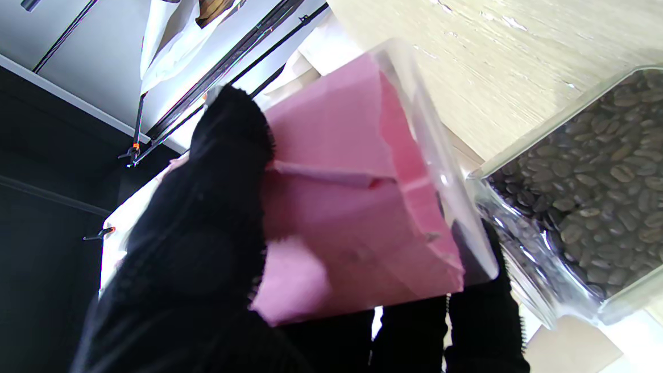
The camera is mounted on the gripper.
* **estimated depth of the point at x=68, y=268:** 215 cm.
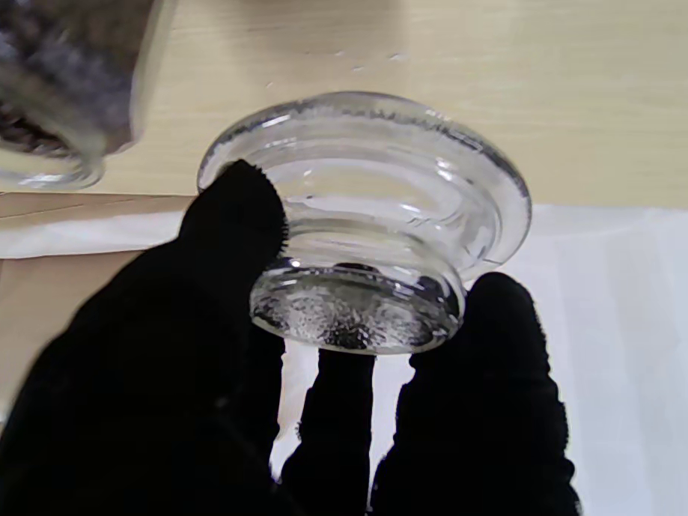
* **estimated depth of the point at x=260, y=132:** 11 cm.
